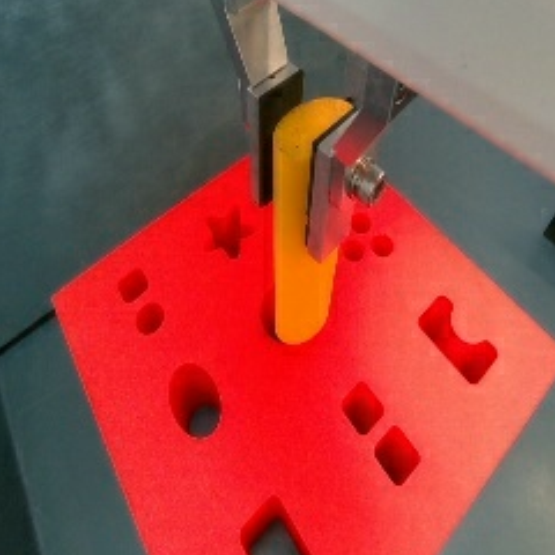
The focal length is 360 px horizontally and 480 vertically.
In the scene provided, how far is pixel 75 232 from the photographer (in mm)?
291

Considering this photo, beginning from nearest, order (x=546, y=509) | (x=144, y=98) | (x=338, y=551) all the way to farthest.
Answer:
(x=338, y=551) → (x=546, y=509) → (x=144, y=98)

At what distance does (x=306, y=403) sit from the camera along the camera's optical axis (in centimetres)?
20.1

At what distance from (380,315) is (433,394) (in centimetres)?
4.5

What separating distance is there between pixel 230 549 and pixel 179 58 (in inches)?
11.32

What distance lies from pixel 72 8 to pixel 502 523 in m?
0.401

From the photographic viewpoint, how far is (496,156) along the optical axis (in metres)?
0.359

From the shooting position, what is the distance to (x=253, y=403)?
0.662 feet

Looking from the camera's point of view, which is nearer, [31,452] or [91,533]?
[91,533]

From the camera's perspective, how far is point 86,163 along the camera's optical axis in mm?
290

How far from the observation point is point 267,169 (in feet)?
0.468

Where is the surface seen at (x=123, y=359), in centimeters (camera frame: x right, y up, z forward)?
(-9.3, -3.7, 21.6)

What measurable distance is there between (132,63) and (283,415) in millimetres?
247

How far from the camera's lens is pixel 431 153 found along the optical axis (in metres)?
0.363

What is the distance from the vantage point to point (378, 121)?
100 millimetres

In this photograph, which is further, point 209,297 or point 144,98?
point 144,98

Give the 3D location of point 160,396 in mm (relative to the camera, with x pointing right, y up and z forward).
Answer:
(-67, -51, 205)

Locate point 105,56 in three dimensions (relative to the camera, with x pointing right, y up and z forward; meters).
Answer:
(-0.138, 0.133, 0.289)

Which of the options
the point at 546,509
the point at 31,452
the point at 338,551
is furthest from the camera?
the point at 31,452

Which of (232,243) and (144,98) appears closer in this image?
(232,243)

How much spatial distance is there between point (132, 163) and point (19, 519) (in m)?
0.207

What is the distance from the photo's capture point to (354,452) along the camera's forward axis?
0.616ft

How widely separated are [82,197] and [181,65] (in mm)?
120
